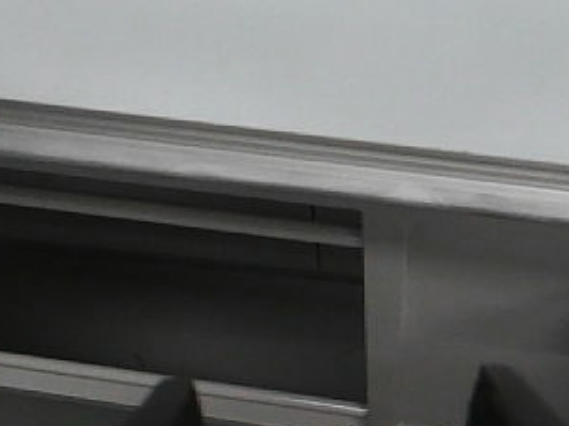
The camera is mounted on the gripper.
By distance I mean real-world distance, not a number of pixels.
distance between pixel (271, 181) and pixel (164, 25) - 5.8 cm
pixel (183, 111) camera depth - 29.5 cm
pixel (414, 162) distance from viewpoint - 28.5 cm
